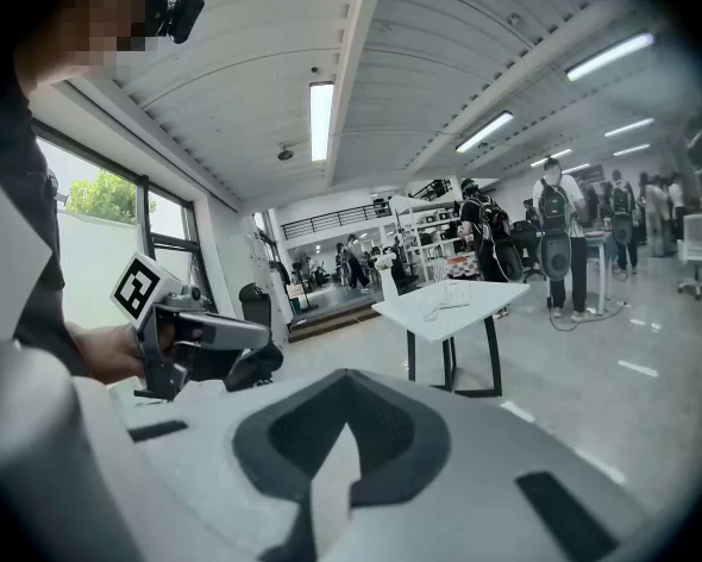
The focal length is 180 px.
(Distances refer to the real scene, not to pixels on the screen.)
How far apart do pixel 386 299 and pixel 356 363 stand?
1.111m

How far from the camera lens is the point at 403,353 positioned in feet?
6.118

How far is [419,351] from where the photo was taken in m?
1.769

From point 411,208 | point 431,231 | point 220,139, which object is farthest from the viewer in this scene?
point 431,231

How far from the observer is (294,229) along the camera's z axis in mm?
4376

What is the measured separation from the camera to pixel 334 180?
3482mm

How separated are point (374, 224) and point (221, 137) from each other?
374.3 centimetres

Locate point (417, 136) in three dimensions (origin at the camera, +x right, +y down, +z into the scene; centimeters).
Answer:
(112.6, -248.2, 250.6)

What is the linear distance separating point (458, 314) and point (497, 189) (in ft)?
18.092

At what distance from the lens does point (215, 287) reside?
6.978 ft

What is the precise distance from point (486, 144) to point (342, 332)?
13.893 ft

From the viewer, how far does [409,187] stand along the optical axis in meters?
4.891

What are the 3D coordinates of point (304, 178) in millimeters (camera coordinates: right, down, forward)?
(-890, -1960, 3103)

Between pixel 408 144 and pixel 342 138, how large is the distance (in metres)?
1.324

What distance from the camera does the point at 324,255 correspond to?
4616 millimetres

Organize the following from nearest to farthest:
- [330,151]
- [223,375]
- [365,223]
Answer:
[223,375] < [330,151] < [365,223]

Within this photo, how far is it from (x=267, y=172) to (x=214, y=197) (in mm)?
923

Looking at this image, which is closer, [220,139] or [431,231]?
[220,139]

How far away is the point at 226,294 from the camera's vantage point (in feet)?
7.085

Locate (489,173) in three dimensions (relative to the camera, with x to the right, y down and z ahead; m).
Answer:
(3.805, -2.985, 3.809)

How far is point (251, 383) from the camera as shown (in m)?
1.178

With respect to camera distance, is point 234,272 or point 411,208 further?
point 411,208
